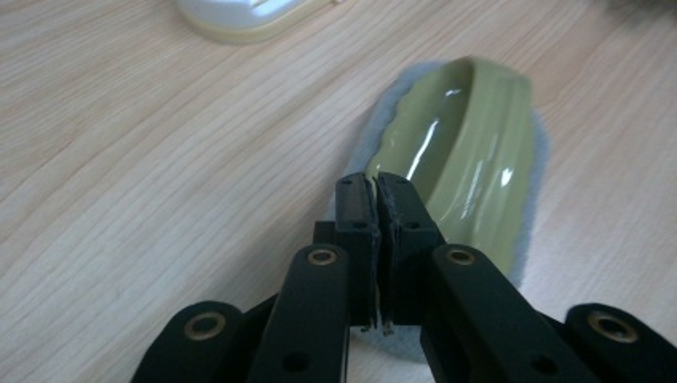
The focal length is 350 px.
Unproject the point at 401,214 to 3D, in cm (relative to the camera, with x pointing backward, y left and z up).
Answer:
(-8.6, -1.6, -0.6)

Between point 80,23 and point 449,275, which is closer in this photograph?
point 449,275

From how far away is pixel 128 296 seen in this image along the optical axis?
0.134 meters

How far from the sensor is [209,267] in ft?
0.463

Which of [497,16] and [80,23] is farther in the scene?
[497,16]

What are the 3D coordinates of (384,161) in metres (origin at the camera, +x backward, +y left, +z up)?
(-0.134, -0.017, 0.012)

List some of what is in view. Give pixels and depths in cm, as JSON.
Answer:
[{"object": "green oval dish", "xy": [467, 147], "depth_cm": 13.0}]

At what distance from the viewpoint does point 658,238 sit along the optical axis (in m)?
0.167

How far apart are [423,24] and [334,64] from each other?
0.064 m

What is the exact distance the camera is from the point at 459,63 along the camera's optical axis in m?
0.150

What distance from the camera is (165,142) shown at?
16.1cm

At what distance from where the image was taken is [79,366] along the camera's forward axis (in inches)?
4.86

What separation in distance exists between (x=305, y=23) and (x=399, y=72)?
62 millimetres

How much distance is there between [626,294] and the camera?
154mm

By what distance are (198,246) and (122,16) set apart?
0.459 feet

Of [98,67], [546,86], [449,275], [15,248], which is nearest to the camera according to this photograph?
[449,275]

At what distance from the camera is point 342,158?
16.7cm

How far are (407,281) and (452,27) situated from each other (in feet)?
0.599
